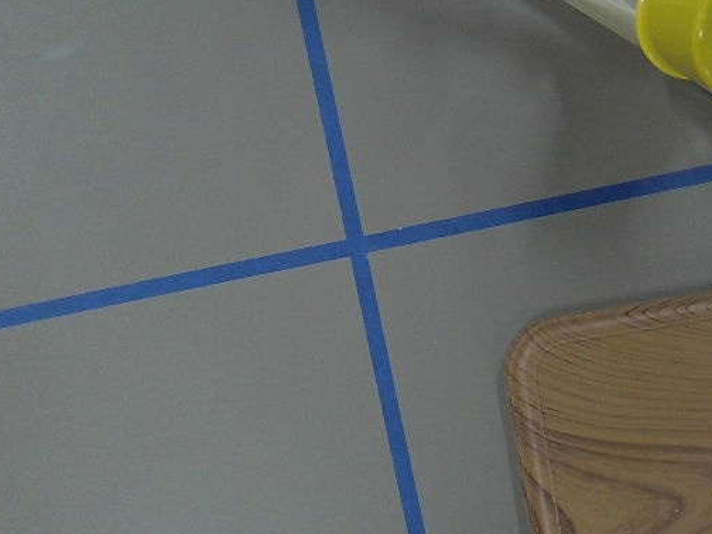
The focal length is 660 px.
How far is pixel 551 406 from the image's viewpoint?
0.370 meters

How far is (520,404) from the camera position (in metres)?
0.372

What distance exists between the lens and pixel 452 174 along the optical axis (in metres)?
0.388

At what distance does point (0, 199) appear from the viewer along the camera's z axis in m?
0.393

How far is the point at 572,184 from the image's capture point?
386 mm

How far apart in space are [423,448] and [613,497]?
0.372ft

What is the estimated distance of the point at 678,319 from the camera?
0.369m

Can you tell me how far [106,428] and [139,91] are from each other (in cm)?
19.8

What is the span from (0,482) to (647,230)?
408mm

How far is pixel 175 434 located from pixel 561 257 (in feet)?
0.820

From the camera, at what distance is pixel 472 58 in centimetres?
39.0

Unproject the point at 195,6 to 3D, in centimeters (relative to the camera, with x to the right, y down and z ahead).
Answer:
(-9.3, -15.3, 39.4)

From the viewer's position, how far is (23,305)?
0.391 metres

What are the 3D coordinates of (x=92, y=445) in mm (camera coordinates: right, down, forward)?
(-153, 104, 388)

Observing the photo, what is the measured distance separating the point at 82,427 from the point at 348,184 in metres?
0.210

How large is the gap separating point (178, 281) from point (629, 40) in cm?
30.0

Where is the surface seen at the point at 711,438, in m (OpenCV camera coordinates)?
(0.206, 0.100, 0.367)

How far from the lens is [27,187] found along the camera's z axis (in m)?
0.393
